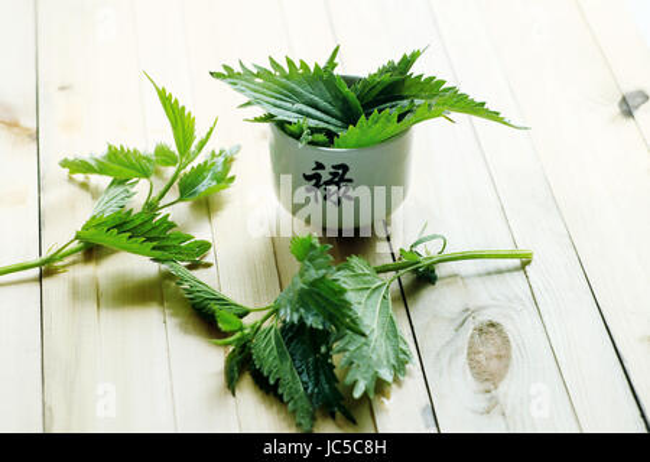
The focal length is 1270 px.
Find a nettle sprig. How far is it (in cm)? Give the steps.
Position in the image: (322, 327)
Opposite edges: (227, 355), (530, 257)
Apparent span = √((530 - 227)² + (355 - 257)²) = 318 px
Actual span ≈ 15.1 cm
Distance = focal length × actual span / apparent span = 1270 × 15.1 / 318 = 60.3 cm
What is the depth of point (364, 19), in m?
0.807
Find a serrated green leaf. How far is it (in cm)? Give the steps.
Position in the image: (296, 93)
Opposite edges: (211, 72), (361, 111)
Apparent span = √((361 - 211)² + (111 - 72)²) = 155 px
Actual span ≈ 7.7 cm
Distance = focal length × actual span / apparent span = 1270 × 7.7 / 155 = 63.1 cm
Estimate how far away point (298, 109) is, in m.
0.631
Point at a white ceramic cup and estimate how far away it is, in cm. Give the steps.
Position in the image: (340, 181)
Opposite edges: (273, 176), (408, 184)
Apparent span = √((408 - 273)² + (184 - 176)²) = 135 px
Actual span ≈ 6.8 cm
Distance = focal length × actual span / apparent span = 1270 × 6.8 / 135 = 64.0 cm
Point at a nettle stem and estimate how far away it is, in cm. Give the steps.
Position in the image: (454, 257)
Opposite edges: (374, 267), (532, 251)
Apparent span = √((532 - 374)² + (267 - 251)²) = 159 px
Actual span ≈ 8.1 cm
Distance = focal length × actual span / apparent span = 1270 × 8.1 / 159 = 64.7 cm
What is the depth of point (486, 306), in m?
0.651
